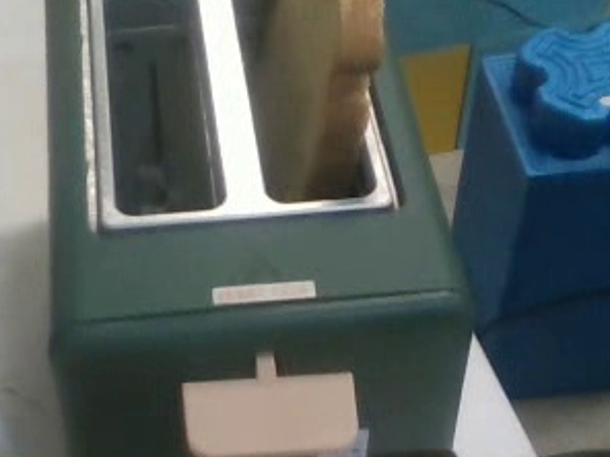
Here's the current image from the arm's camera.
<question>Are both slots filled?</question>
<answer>No, the left one is empty.</answer>
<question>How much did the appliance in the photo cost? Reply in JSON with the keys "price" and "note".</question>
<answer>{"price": null, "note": "The price can't be told from the photo."}</answer>
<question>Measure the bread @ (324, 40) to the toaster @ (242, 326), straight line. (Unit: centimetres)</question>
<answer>10.5 centimetres</answer>
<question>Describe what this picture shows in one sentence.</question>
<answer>A green two-slot toaster with a slice of bread in its right slot stands on a white surface, next to a blue object on the right.</answer>
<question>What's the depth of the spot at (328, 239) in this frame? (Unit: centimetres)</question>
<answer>37.5 centimetres</answer>
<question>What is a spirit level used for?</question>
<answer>It is used to check whether a surface is perfectly horizontal or vertical.</answer>
